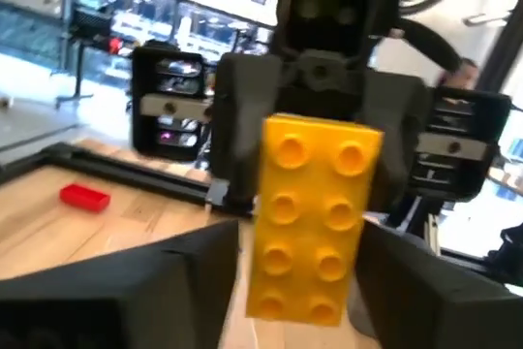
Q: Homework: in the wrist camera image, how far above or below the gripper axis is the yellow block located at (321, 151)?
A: Up 3.2 centimeters
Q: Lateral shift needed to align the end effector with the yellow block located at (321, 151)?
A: Right 0.6 centimeters
